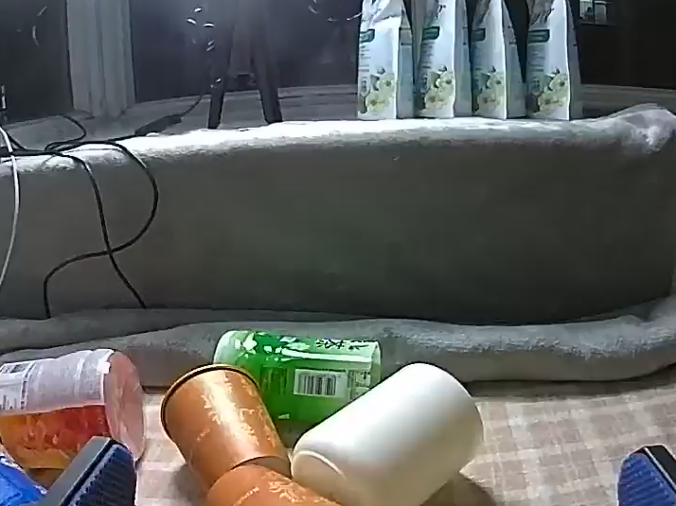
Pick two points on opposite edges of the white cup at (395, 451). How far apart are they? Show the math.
Physical size ≈ 7.0 cm
Opposite edges: (352, 402), (433, 494)
Size in pixels = √((433 - 352)² + (494 - 402)²) = 123 px
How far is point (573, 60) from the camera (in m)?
0.59
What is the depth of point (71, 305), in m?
0.51
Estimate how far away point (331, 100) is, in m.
1.22
